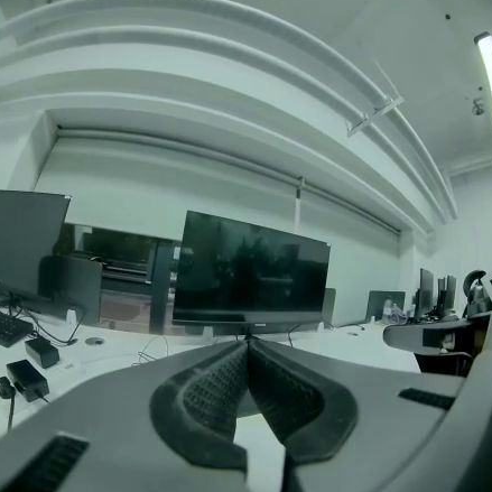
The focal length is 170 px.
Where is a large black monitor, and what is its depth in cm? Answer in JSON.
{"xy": [246, 274], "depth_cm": 58.3}
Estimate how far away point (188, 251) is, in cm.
51.1
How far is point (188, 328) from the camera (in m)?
0.633
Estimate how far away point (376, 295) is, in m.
1.112
